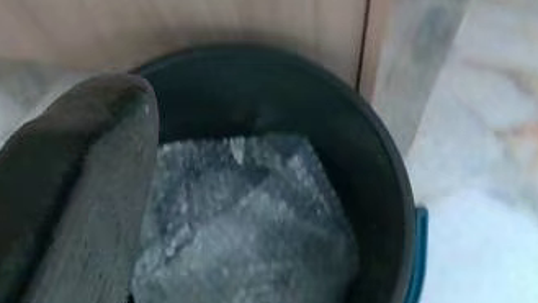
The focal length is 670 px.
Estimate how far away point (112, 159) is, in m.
0.07
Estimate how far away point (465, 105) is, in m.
0.80
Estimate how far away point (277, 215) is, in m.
0.65
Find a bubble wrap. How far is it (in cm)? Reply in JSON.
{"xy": [244, 269], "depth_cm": 62.6}
